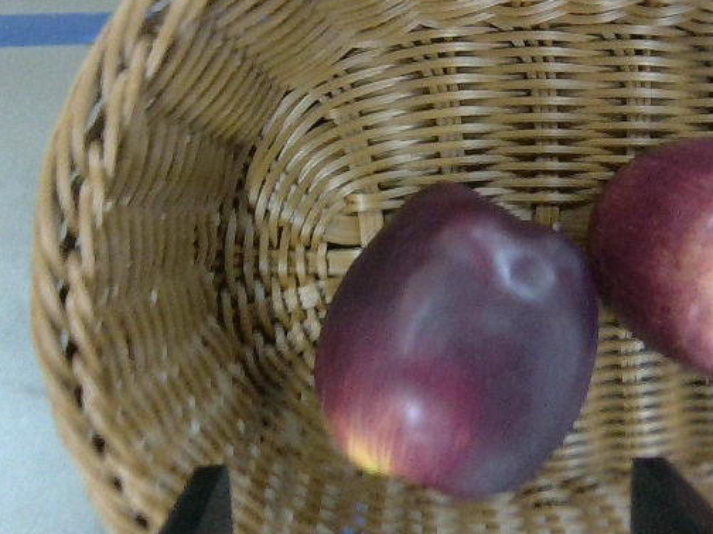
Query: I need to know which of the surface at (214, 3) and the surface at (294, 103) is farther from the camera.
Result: The surface at (294, 103)
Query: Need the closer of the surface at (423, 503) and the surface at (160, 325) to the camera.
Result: The surface at (160, 325)
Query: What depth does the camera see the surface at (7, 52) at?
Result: 207 mm
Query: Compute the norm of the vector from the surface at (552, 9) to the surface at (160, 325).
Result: 157 mm
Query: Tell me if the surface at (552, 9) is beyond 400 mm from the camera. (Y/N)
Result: N
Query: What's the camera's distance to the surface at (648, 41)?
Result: 218 mm
